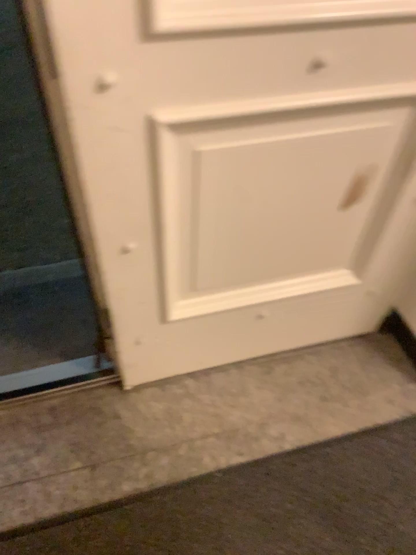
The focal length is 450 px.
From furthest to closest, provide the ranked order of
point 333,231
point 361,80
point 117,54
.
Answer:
1. point 333,231
2. point 361,80
3. point 117,54

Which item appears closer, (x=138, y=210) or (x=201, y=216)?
(x=138, y=210)

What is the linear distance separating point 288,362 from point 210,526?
0.55m

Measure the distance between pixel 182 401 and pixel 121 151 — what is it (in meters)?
0.85

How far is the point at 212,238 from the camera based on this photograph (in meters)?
1.03

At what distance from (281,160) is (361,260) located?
0.48 meters

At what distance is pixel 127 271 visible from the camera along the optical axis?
1.02 m

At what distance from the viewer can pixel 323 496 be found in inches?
47.6

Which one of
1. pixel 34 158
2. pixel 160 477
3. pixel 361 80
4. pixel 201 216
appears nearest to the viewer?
pixel 361 80

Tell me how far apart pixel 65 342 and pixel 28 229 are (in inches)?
31.2

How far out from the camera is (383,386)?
1.45 m

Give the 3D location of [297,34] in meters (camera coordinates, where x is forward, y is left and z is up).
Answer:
(0.72, -0.14, 0.38)

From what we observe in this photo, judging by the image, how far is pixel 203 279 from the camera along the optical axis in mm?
1139

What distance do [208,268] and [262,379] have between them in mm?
515

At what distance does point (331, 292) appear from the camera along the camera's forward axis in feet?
4.36

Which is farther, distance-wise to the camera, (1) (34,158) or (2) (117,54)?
(1) (34,158)

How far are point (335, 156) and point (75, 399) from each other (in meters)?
1.00

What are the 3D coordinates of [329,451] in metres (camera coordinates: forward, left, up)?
(1.29, -0.35, -0.51)

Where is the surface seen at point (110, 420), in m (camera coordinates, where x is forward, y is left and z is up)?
(1.33, 0.28, -0.44)

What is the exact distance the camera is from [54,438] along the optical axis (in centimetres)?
129

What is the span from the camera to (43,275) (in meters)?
1.73

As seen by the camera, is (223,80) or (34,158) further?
(34,158)

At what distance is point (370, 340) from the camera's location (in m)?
1.56
